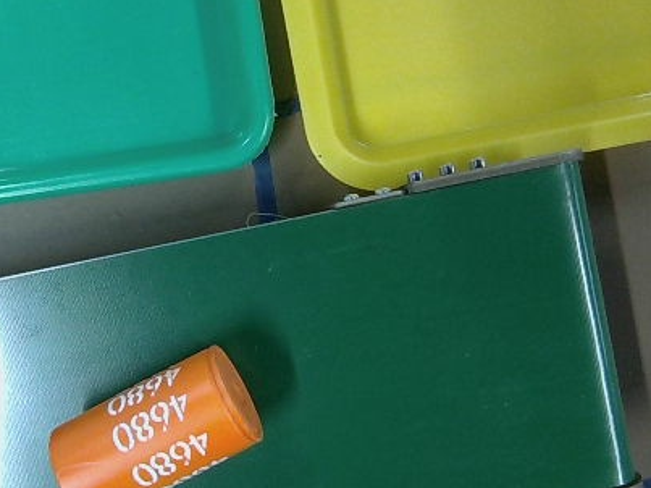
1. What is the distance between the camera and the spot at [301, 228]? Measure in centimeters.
approximately 33.7 centimeters
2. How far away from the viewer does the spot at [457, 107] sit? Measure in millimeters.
approximately 407 millimeters
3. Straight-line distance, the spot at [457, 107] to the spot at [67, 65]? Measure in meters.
approximately 0.209 meters
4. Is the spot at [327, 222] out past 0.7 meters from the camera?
no
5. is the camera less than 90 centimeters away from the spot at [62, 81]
yes
